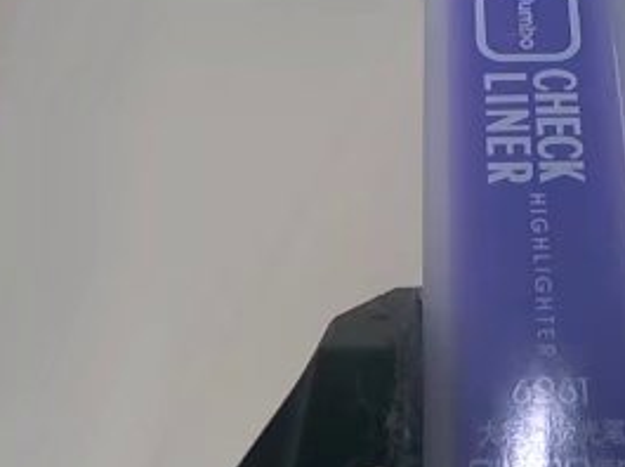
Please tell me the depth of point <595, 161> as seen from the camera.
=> 8.9 cm.
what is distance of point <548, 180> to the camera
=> 8.9 cm.
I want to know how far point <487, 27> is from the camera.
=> 9.8 cm.
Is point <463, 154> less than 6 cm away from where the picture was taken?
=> No.
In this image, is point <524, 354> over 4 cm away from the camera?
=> Yes.
